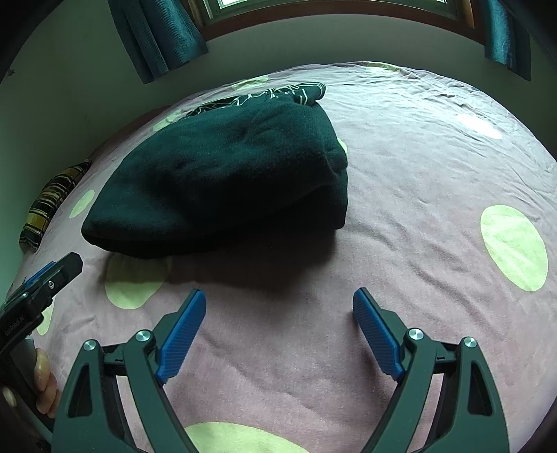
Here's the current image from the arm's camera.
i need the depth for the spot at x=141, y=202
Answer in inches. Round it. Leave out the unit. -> 7
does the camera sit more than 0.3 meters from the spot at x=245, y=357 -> no
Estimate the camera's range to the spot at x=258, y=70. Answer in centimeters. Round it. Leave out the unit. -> 67
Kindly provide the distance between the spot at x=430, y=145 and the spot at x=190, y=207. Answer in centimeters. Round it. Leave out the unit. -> 30
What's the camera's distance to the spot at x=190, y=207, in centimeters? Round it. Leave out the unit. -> 15
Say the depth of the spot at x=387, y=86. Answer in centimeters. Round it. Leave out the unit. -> 36
